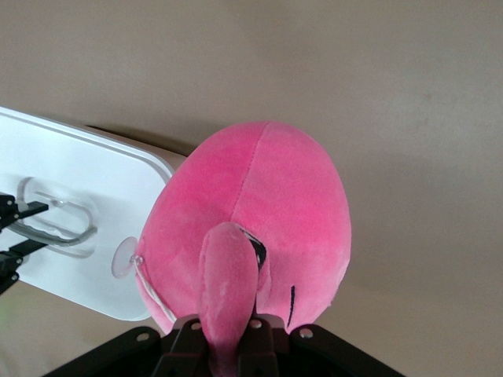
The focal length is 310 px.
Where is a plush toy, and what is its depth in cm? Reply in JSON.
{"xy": [247, 229], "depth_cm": 16.7}
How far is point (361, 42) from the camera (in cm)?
40.2
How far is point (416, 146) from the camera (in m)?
0.416
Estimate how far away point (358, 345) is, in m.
0.506
